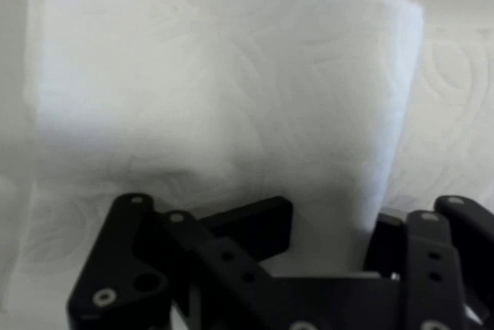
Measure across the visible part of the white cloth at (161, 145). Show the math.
True size ≈ 13.0 cm
Endpoints: (36, 136), (391, 163)
Apparent size = sqrt((391 - 36)^2 + (163 - 136)^2) = 356 px
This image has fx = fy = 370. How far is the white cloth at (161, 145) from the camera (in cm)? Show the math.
Distance from the camera = focal length * true size / apparent size = 370 * 13.0 / 356 = 13.5 cm
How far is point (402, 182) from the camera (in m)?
0.159
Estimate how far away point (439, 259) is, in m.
0.089
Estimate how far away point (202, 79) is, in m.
0.135
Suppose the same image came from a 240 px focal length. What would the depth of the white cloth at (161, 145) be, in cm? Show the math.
Distance from the camera = focal length * true size / apparent size = 240 * 13.0 / 356 = 8.8 cm
